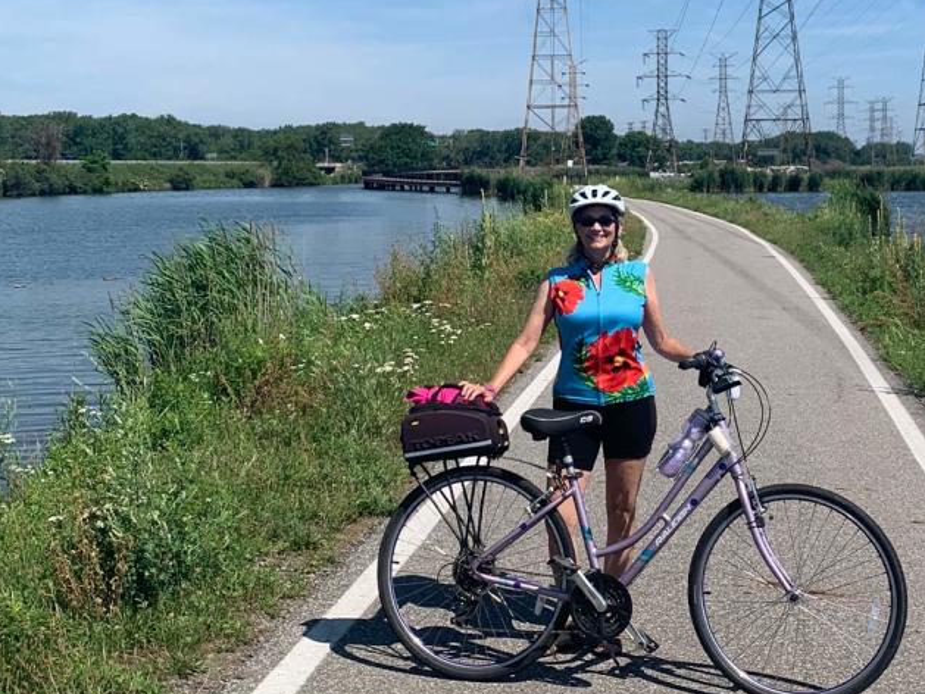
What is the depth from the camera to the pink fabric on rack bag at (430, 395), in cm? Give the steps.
Edges: (404, 396), (463, 393)
Actual size parallel to the image plane ≈ 22.6 cm
Apparent size = √((463 - 404)² + (396 - 393)²) = 59 px
Focal length ≈ 1340 px
Distance = focal length × actual size / apparent size = 1340 × 22.6 / 59 = 513.3 cm
